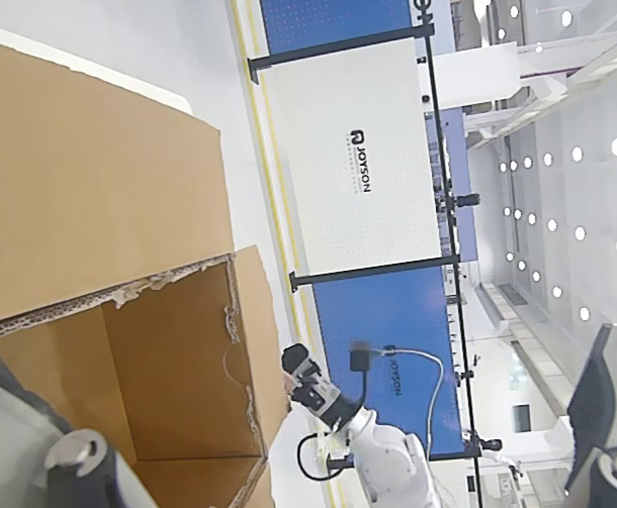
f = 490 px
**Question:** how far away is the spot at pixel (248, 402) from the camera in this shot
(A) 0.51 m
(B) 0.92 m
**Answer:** (A) 0.51 m

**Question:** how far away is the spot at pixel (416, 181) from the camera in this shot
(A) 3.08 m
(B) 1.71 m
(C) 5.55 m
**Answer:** (A) 3.08 m

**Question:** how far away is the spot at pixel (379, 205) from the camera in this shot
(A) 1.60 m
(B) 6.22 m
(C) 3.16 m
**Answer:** (C) 3.16 m

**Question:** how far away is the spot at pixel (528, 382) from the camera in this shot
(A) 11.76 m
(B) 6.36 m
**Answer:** (B) 6.36 m

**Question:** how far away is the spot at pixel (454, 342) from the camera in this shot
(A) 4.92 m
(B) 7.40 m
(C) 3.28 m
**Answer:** (C) 3.28 m

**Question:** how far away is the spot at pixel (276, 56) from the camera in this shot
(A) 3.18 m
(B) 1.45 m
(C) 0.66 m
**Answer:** (A) 3.18 m

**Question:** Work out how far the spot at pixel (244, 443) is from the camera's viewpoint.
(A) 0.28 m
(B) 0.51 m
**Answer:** (B) 0.51 m

